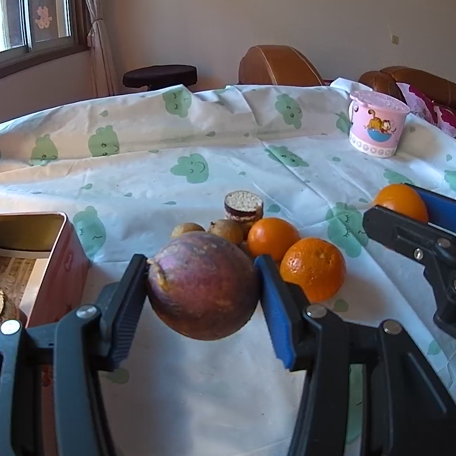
Which is closer: the round cake, the cup?
[A] the cup
[B] the round cake
=> B
What's the grasp width for the round cake?
[A] 2.0 cm
[B] 5.5 cm
[C] 9.1 cm
[D] 3.3 cm
=> D
Checking: how far is the table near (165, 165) from my camera right now?
[A] 54.7 cm
[B] 18.8 cm
[C] 32.0 cm
=> C
Of the open tin and the round fruit, which one is farther from the camera?
[A] the open tin
[B] the round fruit
=> A
